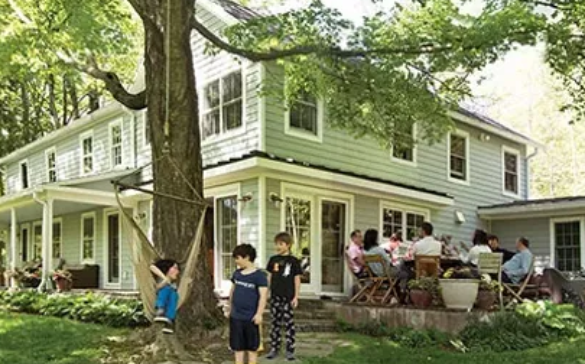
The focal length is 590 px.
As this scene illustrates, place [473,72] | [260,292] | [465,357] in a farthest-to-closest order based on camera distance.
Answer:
[473,72] > [465,357] > [260,292]

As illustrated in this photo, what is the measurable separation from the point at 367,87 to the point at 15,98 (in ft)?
69.7

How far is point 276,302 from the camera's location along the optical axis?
21.4ft

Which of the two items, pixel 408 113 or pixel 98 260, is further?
pixel 98 260

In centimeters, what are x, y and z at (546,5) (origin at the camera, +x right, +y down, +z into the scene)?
(331, -231, 768)

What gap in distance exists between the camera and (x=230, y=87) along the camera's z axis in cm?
1176

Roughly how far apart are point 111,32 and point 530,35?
20.3 feet

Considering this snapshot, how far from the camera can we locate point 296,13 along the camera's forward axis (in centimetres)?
852

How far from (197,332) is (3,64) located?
5.10 m

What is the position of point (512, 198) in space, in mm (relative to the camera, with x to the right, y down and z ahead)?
(6434, 486, 17194)

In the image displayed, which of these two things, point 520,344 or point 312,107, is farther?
point 312,107

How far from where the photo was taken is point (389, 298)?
9730 millimetres

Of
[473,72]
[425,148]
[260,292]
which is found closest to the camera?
[260,292]

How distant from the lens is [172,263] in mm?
6454

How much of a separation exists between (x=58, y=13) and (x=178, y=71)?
2327mm

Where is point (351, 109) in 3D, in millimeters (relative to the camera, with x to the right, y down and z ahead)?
(918, -1126, 9164)

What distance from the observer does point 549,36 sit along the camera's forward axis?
23.3 ft

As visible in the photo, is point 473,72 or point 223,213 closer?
point 473,72

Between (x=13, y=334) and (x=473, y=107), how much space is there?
14.7 meters

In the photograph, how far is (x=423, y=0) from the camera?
841 centimetres

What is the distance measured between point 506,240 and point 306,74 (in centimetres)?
959

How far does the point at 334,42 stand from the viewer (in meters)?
8.34

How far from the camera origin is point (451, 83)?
9.10 m
